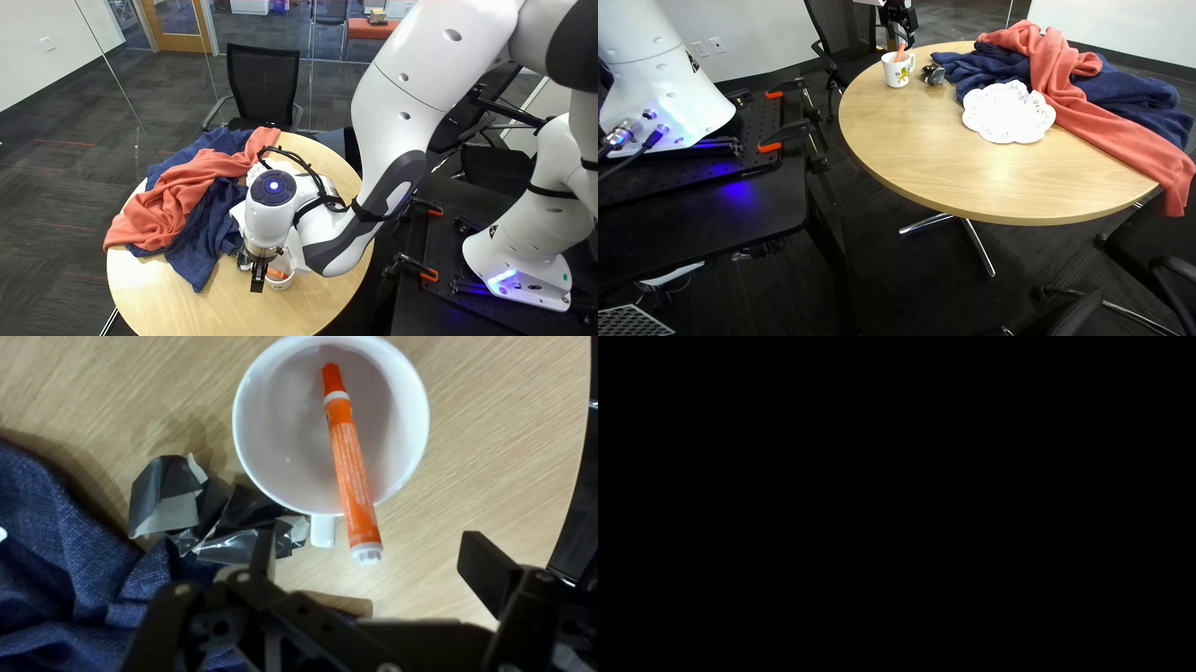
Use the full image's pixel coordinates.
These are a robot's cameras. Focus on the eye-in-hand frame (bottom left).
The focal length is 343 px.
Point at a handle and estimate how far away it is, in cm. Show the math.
Location: (323, 532)
Opposite edges: (310, 530), (334, 531)
Size in pixels = √((334 - 310)² + (531 - 530)²) = 24 px
Actual size ≈ 1.4 cm
Depth = focal length × actual size / size in pixels = 343 × 1.4 / 24 = 20.0 cm
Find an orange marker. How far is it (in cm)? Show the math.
Location: (349, 462)
Opposite edges: (334, 466), (363, 460)
Size in pixels = √((363 - 334)² + (466 - 460)²) = 30 px
Actual size ≈ 1.4 cm
Depth = focal length × actual size / size in pixels = 343 × 1.4 / 30 = 16.0 cm
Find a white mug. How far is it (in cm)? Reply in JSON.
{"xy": [296, 438], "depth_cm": 20.5}
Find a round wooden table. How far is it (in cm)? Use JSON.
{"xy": [490, 453], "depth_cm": 25.7}
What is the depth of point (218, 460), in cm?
26.4
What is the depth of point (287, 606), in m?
0.093
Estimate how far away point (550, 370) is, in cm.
22.7
